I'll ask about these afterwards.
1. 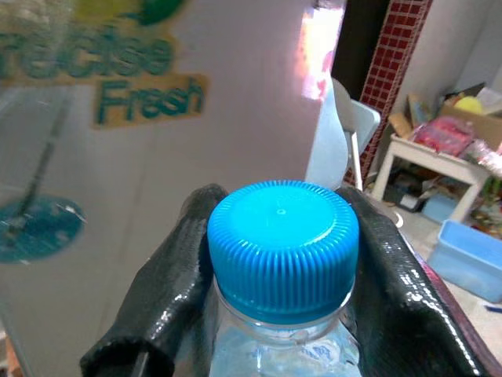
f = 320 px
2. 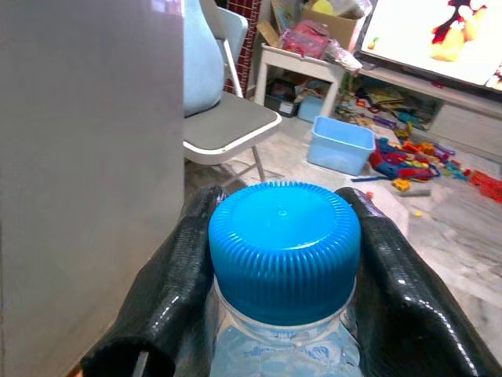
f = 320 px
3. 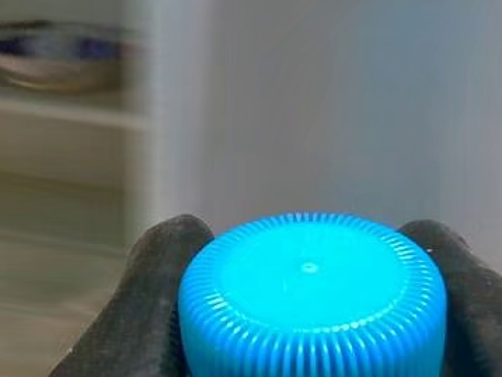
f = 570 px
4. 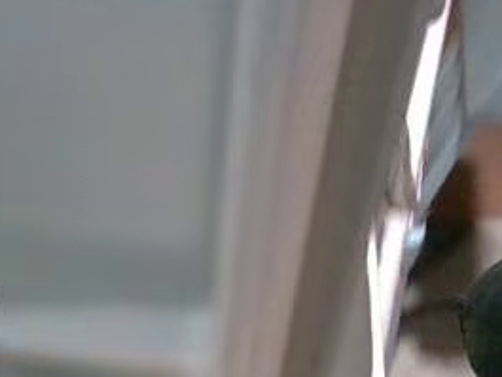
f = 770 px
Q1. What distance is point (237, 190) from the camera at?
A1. 234 millimetres

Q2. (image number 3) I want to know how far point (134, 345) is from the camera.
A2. 61 millimetres

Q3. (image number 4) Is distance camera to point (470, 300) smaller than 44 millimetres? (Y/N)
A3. N

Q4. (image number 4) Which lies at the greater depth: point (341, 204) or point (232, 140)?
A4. point (341, 204)

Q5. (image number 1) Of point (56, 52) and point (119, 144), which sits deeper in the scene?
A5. point (119, 144)

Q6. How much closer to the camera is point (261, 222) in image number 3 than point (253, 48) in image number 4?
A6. 122 millimetres

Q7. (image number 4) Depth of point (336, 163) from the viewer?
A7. 308 millimetres

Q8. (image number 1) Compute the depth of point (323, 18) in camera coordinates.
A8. 418 millimetres

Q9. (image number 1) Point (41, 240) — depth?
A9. 285 millimetres

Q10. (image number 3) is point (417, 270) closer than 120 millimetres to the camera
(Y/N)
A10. Y

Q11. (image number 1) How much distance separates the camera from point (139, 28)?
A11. 261 millimetres

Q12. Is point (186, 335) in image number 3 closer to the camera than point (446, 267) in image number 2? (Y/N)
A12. Y

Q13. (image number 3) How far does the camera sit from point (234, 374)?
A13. 60 millimetres

